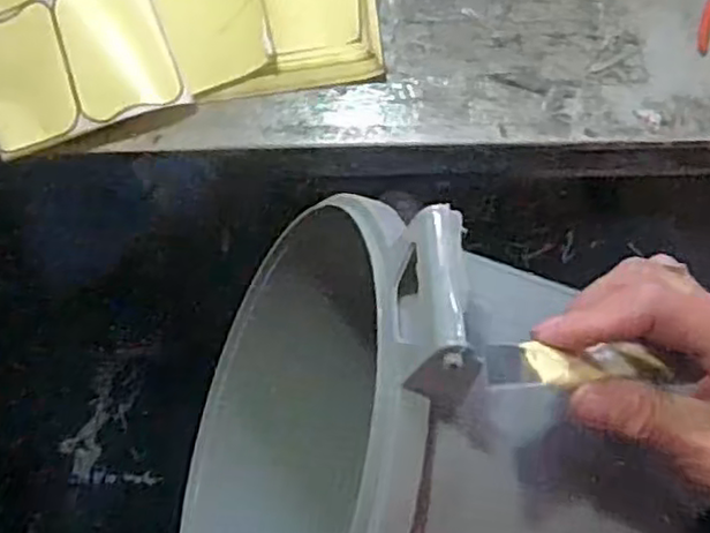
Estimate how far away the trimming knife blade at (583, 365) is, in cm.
27.7
